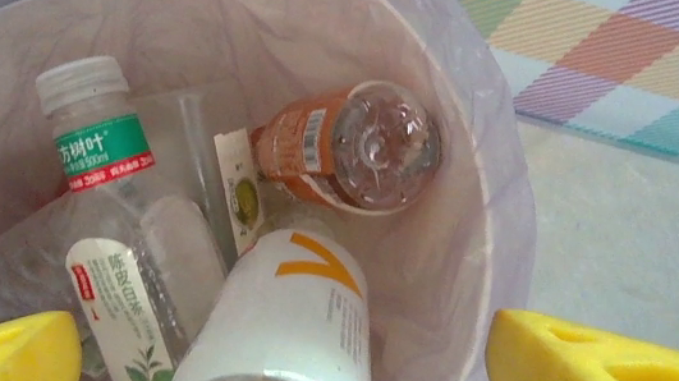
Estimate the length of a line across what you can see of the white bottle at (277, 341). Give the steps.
Real size ~ 5.8 cm
Endpoints: (195, 341), (368, 341)
Size in the image = 368 - 195 = 173 px
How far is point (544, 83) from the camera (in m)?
0.583
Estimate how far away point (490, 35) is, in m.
0.529
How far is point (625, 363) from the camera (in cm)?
7.0
